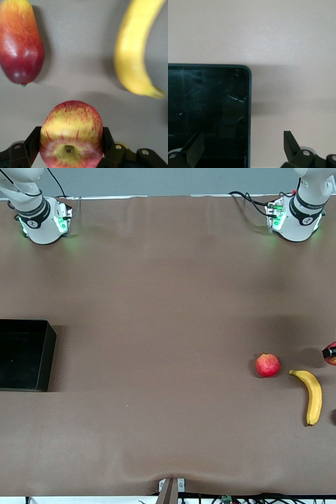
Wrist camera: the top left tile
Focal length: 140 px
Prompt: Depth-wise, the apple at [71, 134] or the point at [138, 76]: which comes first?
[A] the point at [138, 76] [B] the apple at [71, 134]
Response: B

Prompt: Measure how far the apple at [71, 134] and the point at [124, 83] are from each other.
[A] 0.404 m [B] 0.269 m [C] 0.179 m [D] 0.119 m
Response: D

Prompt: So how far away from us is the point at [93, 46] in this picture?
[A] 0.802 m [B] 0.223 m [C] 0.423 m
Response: B

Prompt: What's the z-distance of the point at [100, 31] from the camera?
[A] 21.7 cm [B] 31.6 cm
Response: A

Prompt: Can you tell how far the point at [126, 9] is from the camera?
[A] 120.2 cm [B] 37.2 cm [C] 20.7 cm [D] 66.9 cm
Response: C

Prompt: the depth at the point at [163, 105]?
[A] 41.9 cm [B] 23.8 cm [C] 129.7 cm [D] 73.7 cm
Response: B

